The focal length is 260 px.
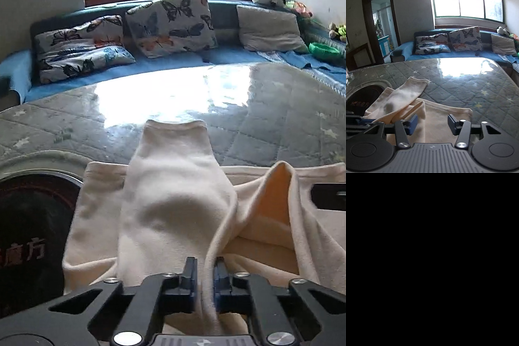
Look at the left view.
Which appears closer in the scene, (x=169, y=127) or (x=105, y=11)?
(x=169, y=127)

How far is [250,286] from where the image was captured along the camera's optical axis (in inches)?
3.50

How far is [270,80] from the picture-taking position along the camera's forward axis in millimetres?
477

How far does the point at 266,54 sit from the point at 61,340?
2.077m

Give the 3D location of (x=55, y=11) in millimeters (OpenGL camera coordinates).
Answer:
(-896, 1202, -1533)

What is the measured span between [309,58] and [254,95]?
5.680 ft

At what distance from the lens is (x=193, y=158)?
10.85 inches

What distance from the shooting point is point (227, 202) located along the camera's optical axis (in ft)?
0.649

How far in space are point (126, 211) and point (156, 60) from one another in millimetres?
1561

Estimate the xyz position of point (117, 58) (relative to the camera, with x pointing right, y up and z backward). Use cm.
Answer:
(-35.5, 70.6, -149.7)

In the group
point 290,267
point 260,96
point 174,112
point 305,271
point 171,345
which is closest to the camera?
point 171,345

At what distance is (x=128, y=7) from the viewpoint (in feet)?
5.292

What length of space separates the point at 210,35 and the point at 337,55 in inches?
39.94

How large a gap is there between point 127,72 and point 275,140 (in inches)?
50.33

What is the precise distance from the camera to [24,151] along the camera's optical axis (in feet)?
1.058

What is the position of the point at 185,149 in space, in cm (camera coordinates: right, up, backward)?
(1.4, 2.7, -29.2)

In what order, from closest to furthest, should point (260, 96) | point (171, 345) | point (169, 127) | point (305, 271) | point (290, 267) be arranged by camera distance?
point (171, 345), point (305, 271), point (290, 267), point (169, 127), point (260, 96)

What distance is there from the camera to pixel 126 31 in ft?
5.501

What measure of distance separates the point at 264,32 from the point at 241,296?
2251mm

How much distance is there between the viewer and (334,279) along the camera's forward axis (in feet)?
0.466

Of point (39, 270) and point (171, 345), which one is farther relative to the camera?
point (39, 270)

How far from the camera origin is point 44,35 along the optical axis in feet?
4.784

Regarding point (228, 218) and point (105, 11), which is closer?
point (228, 218)
